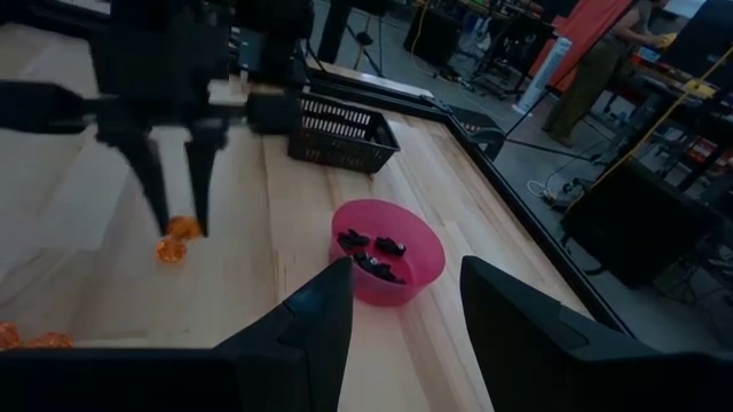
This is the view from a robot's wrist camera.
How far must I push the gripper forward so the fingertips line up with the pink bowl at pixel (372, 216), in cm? Estimated 28.7 centimetres.
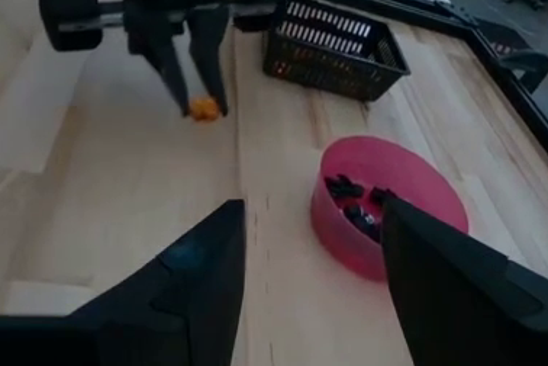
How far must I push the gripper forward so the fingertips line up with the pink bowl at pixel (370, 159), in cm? Estimated 26.9 centimetres.
